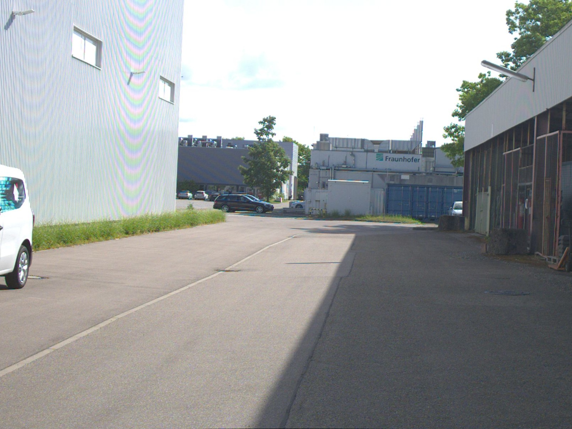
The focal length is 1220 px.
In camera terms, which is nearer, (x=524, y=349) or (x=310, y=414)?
(x=310, y=414)

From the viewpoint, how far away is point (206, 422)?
27.3 ft

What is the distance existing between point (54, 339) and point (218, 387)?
11.4 ft

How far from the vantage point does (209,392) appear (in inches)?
376

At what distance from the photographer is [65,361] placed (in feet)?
37.2

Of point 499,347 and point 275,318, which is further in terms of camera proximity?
point 275,318

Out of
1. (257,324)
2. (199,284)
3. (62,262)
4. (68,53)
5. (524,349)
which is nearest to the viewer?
(524,349)

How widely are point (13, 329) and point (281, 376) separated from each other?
163 inches

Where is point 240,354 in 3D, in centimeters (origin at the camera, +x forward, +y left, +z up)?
(1184, 44, -134)

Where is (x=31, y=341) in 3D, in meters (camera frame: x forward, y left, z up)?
(12.50, 2.59, -1.29)

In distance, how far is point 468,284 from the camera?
845 inches

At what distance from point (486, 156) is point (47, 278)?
40.0 m

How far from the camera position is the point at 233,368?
10.9m

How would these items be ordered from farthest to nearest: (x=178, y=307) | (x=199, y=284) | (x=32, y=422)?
(x=199, y=284), (x=178, y=307), (x=32, y=422)

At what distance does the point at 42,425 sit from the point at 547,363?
526cm

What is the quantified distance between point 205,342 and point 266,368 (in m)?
1.90

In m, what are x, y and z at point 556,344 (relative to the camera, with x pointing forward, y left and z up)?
(13.03, -2.88, -1.38)

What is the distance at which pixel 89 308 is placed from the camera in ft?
52.2

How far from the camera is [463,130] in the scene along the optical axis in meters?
70.9

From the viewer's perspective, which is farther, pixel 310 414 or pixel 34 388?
pixel 34 388

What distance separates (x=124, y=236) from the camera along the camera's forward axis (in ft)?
115

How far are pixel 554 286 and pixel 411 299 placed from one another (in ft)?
15.1

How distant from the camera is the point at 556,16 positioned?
6785cm
